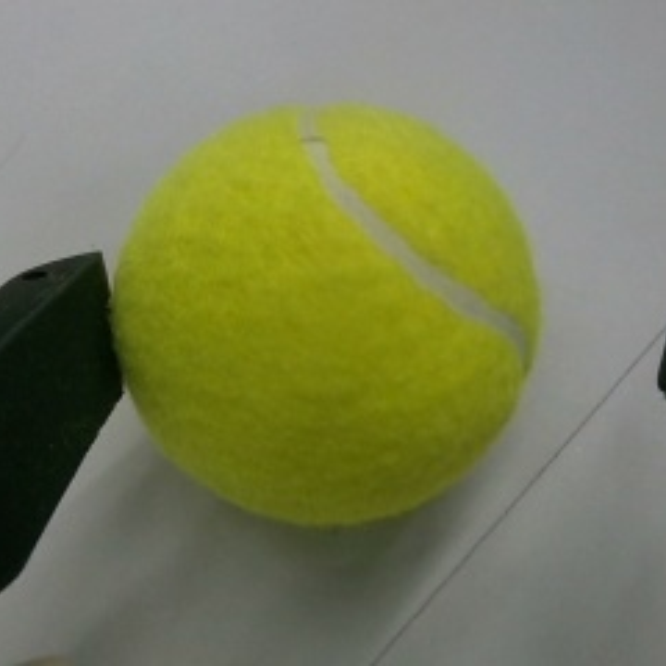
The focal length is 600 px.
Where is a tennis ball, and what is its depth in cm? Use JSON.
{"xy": [326, 314], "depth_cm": 7.1}
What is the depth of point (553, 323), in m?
0.143
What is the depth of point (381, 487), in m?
0.080
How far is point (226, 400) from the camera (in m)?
0.076
